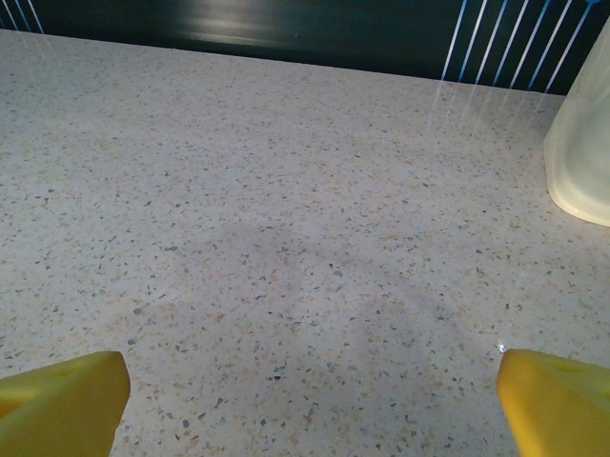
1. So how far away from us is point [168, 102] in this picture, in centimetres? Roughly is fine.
35 cm, roughly.
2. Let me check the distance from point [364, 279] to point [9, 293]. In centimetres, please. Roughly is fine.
They're about 19 cm apart.
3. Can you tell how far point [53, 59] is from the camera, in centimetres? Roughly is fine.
It's about 40 cm away.
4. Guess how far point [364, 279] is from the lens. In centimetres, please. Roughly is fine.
Depth: 21 cm.
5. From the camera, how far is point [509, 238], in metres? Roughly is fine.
Roughly 0.24 m from the viewpoint.
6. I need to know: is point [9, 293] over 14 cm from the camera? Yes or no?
Yes.
